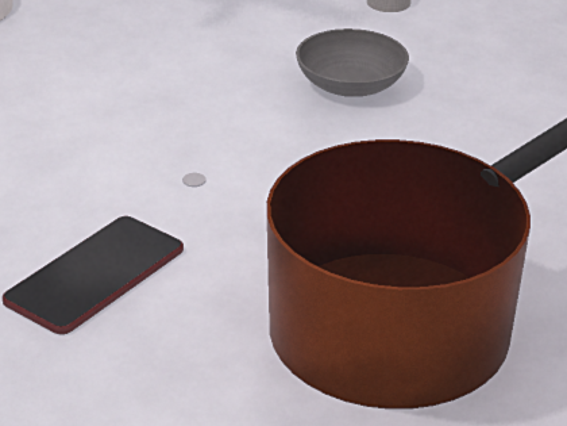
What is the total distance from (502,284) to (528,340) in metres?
0.115

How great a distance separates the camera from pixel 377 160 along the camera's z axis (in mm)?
1142

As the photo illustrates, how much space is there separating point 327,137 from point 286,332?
345 millimetres

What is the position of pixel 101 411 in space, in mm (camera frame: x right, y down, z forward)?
(-134, 146, 1034)

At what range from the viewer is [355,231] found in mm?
1177

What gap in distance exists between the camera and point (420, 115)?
1.393 metres

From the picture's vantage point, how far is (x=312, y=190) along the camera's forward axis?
44.49 inches

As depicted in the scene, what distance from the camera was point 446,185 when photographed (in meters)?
1.141

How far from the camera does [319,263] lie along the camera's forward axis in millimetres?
1177

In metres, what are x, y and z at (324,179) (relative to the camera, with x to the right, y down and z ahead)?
(0.033, -0.027, 1.133)

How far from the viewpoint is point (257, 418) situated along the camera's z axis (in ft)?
3.377

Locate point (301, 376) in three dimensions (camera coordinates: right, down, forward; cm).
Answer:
(1.4, 12.4, 106.2)

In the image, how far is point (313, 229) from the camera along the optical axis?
115.3cm

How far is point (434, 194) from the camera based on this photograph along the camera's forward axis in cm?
115.1
